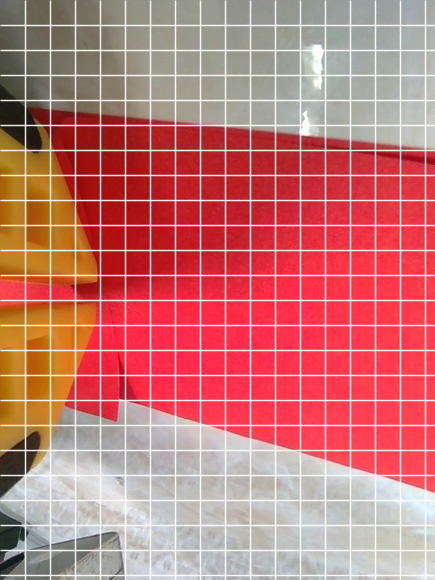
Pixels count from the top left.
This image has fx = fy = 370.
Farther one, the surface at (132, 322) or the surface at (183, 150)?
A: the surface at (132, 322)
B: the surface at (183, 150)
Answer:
A
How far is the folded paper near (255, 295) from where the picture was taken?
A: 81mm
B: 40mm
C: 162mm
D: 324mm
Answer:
A
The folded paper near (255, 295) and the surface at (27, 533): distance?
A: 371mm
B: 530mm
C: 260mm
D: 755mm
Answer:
B
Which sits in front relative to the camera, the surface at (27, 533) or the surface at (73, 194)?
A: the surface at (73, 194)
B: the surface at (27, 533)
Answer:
A
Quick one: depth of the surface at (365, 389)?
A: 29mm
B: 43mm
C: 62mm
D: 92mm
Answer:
D
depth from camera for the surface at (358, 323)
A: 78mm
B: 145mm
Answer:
A
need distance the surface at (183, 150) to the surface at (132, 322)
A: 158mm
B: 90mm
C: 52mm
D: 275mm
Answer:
C
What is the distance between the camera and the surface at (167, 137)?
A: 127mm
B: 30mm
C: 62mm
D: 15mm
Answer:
C
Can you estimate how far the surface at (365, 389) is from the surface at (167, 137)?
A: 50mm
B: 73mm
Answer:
B
